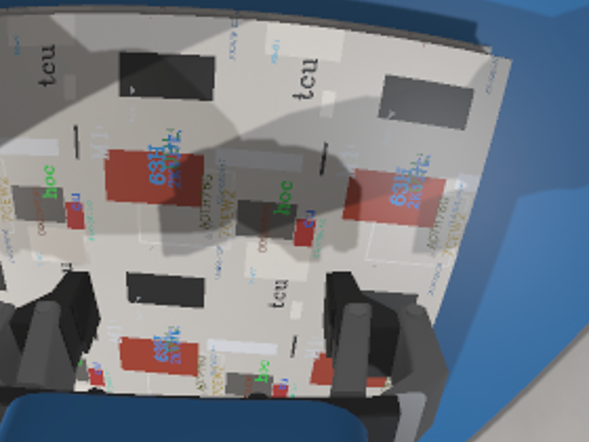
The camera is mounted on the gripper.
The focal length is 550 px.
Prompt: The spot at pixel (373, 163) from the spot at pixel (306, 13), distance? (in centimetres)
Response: Approx. 4.9 cm

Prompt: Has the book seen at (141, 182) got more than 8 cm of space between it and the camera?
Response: Yes

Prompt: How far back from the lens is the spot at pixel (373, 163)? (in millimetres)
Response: Approx. 162 mm

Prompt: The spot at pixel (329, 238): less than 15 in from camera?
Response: Yes

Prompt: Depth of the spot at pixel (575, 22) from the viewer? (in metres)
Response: Approx. 0.157 m

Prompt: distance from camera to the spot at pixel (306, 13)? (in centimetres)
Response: Approx. 15.6 cm

